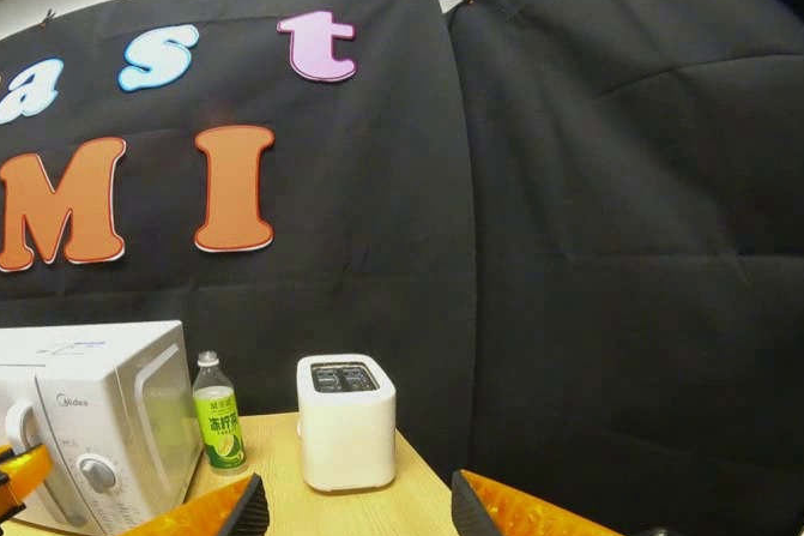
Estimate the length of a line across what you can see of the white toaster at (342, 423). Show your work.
Actual span: about 12.2 cm
Endpoints: (297, 423), (396, 423)
Span in the image = 396 - 297 = 99 px
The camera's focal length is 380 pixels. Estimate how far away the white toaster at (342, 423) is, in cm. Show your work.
Depth = focal length * actual span / span in the image = 380 * 12.2 / 99 = 46.8 cm
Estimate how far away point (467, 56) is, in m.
0.81
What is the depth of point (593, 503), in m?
0.58
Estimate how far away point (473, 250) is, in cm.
87.6
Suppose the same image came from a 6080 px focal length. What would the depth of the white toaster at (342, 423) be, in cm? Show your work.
Depth = focal length * actual span / span in the image = 6080 * 12.2 / 99 = 749.3 cm
